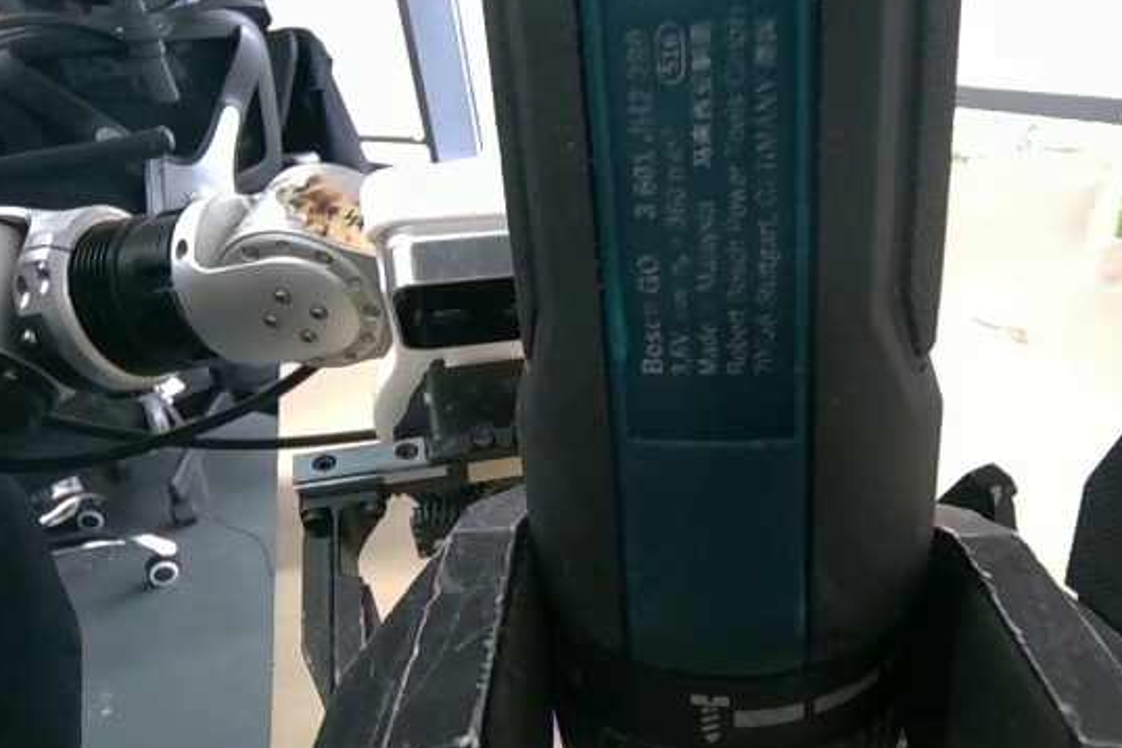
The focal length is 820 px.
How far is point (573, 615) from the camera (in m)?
0.07
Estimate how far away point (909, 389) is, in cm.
6.5
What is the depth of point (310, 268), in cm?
25.1
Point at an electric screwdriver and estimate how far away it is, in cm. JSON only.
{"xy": [723, 97], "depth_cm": 5.8}
